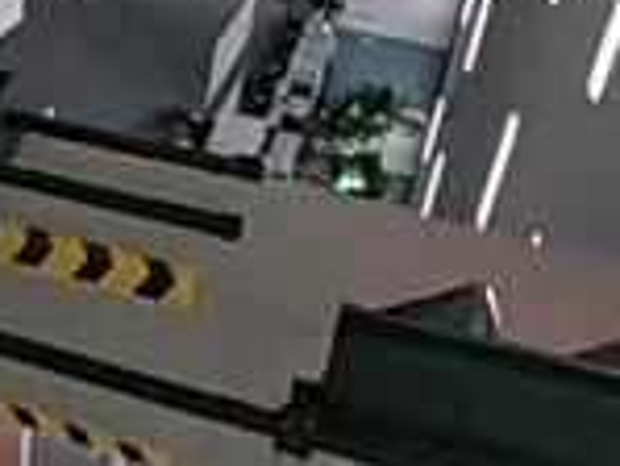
Measured in 3D, the distance from the spot at pixel (x=418, y=260) to the spot at pixel (x=605, y=106) is 3.87 m.
Measured in 3D, the distance from the spot at pixel (x=230, y=268) to the spot at pixel (x=339, y=135) is 8.95 m.
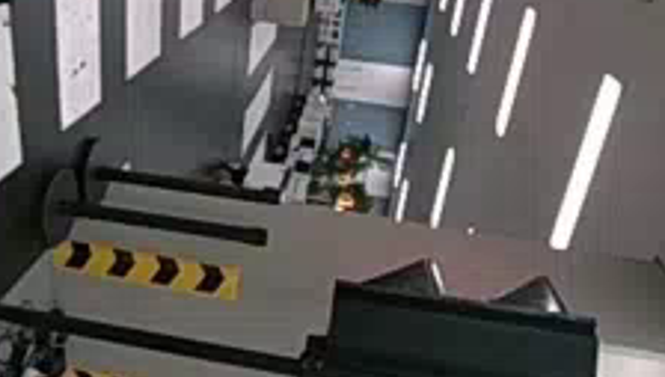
Measured in 3D, the distance from the spot at pixel (x=81, y=357) to the spot at pixel (x=645, y=230) is 2.84 m.
Measured in 3D, the distance from the spot at pixel (x=583, y=271) to the spot at pixel (x=521, y=295) is 1.19 m.
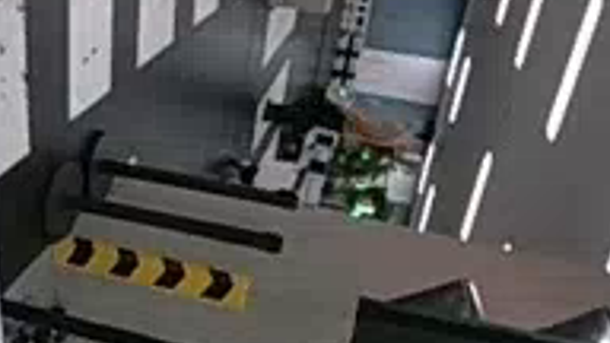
Measured in 3D, the distance from the spot at pixel (x=436, y=100) to the spot at pixel (x=602, y=255) is 11.24 m.
Measured in 3D, the distance from the spot at pixel (x=563, y=268) to the spot at pixel (x=61, y=303) is 2.10 m.
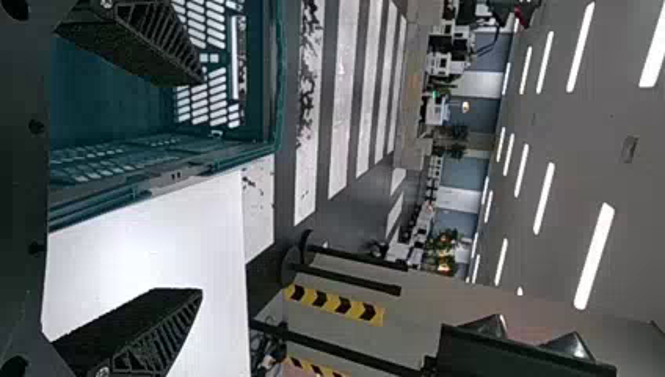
Measured in 3D, the distance from the spot at pixel (x=265, y=120) to the spot at pixel (x=380, y=90) is 4.51 m.
Measured in 3D, the distance from the spot at pixel (x=584, y=283) to the spot at pixel (x=314, y=233) is 3.08 m.
